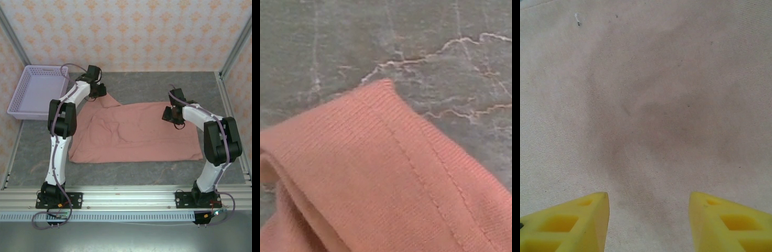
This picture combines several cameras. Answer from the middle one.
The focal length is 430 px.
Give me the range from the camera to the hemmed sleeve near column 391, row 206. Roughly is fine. It's about 0.09 m away.
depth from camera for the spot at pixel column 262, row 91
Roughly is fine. It's 0.10 m away.
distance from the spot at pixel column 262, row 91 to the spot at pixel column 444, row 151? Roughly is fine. It comes to 0.04 m.
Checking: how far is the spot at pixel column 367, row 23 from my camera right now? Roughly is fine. 0.10 m from the camera.
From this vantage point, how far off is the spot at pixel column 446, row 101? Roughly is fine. Its depth is about 0.10 m.
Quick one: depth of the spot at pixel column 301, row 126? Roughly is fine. About 0.09 m from the camera.
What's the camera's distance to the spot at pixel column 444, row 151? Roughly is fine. The spot at pixel column 444, row 151 sits about 0.10 m away.
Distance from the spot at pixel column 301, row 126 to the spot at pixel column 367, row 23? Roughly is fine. Looks like 0.03 m.
